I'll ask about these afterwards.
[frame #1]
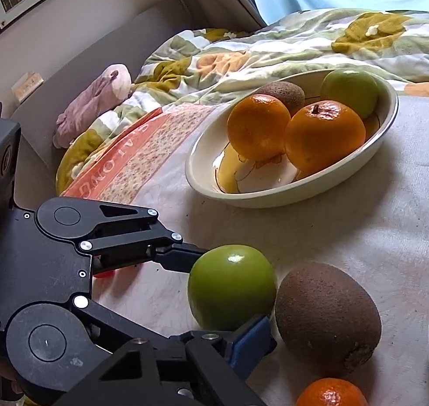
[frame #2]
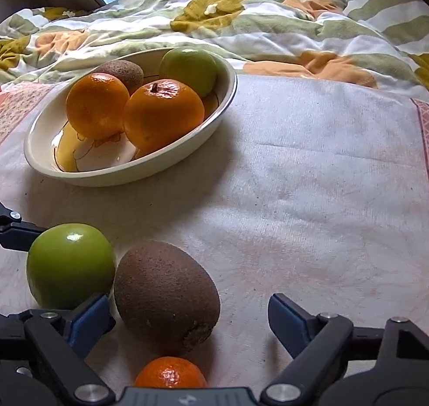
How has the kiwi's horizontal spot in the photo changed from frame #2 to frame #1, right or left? Right
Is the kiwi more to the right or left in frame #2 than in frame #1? Left
